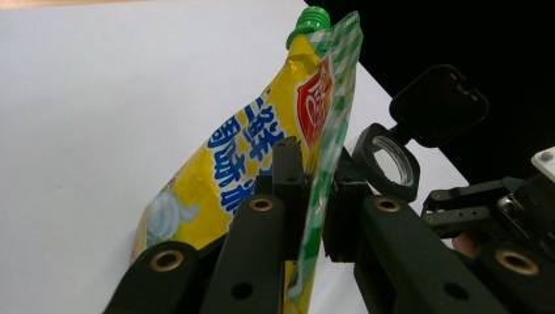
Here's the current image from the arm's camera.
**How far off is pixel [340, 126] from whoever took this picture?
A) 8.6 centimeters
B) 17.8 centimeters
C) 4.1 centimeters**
A

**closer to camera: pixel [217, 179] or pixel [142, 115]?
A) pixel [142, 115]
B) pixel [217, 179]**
B

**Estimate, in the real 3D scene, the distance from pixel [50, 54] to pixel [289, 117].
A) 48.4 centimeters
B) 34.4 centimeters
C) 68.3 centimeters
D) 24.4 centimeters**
D

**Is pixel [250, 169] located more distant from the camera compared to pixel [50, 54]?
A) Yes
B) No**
B

